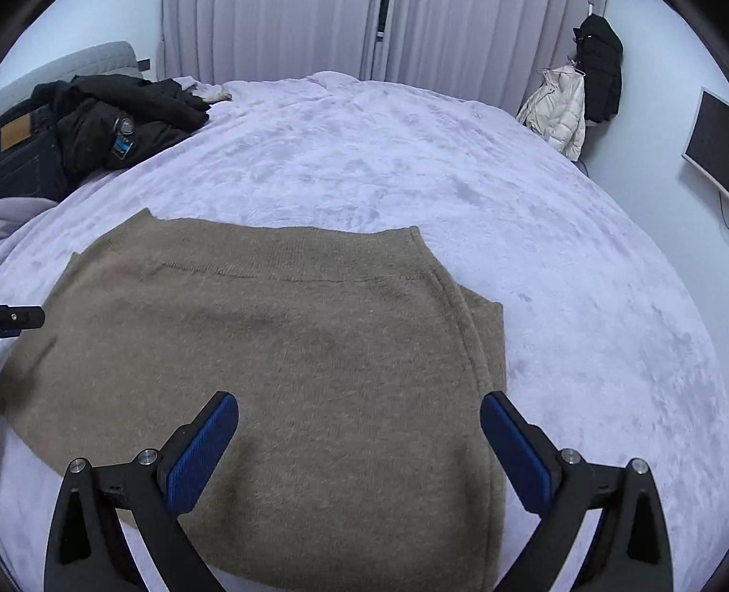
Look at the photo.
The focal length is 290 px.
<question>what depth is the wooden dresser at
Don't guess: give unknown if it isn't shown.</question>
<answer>unknown</answer>
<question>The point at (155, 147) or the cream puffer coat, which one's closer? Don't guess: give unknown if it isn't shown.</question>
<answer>the point at (155, 147)</answer>
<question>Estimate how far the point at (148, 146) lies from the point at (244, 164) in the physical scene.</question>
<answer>27.2 centimetres</answer>
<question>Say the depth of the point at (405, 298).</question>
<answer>Depth: 22.4 centimetres.</answer>
